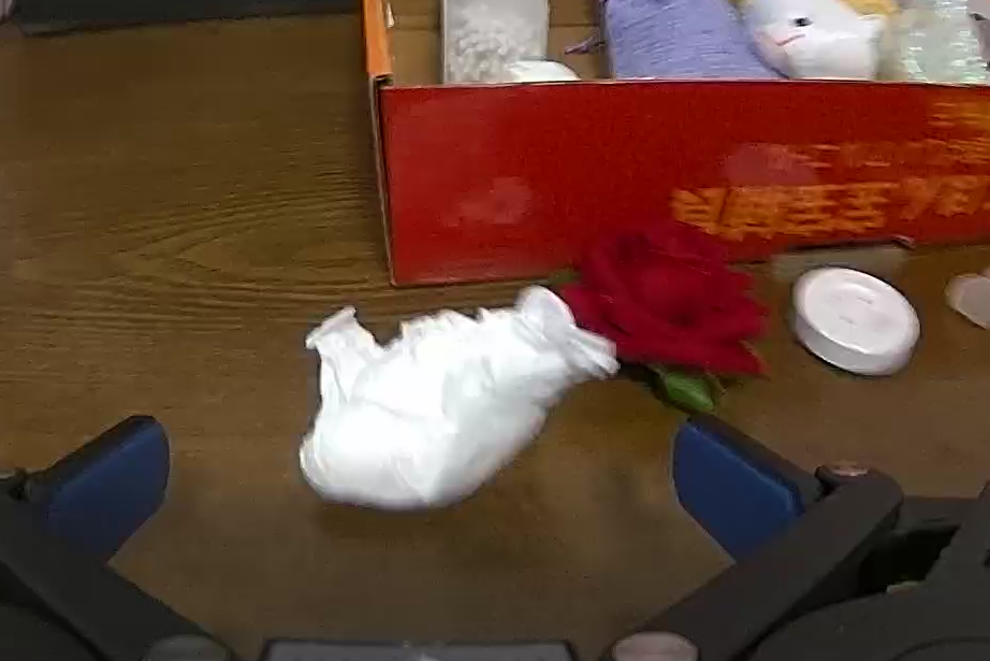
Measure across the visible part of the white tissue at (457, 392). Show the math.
True size ~ 4.2 cm
Endpoints: (448, 310), (468, 493)
Size in the image = sqrt((468 - 448)**2 + (493 - 310)**2) = 184 px
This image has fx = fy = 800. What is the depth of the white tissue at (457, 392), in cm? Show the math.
Distance from the camera = focal length * true size / size in the image = 800 * 4.2 / 184 = 18.3 cm
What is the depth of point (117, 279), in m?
0.260
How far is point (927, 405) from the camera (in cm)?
20.0
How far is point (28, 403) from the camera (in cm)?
21.2
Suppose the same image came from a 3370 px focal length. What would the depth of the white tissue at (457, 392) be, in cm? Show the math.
Distance from the camera = focal length * true size / size in the image = 3370 * 4.2 / 184 = 76.9 cm
